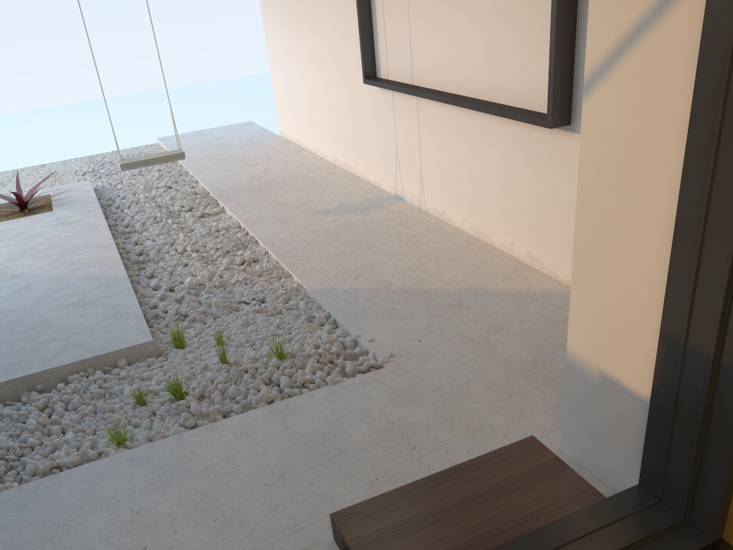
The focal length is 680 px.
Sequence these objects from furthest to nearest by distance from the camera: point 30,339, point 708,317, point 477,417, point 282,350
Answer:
point 30,339 > point 282,350 > point 477,417 > point 708,317

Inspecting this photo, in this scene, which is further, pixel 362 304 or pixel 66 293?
pixel 66 293

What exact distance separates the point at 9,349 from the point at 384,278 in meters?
1.85

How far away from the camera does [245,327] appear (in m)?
3.29

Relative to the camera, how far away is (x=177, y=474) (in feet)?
7.37

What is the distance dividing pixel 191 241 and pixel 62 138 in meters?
8.78

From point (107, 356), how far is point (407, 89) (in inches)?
90.9

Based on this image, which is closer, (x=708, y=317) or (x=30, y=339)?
(x=708, y=317)

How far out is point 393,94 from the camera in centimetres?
452

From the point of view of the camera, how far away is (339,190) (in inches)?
202

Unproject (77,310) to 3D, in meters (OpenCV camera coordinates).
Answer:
(-1.47, 0.18, 3.42)

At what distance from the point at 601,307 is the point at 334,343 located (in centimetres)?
138

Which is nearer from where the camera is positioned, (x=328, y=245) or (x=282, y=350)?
(x=282, y=350)

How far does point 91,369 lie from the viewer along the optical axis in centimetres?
294

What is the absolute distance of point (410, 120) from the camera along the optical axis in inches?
173

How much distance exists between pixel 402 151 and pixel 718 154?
131 inches

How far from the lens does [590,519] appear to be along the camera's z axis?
5.64ft

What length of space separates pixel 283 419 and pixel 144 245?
2344 millimetres

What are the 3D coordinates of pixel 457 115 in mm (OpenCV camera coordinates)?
(507, -877, 3870)

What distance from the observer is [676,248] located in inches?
60.3

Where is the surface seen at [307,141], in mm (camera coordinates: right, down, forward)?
(-534, -1211, 6308)

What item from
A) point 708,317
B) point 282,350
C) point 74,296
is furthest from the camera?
point 74,296

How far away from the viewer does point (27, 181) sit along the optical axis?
6542 mm
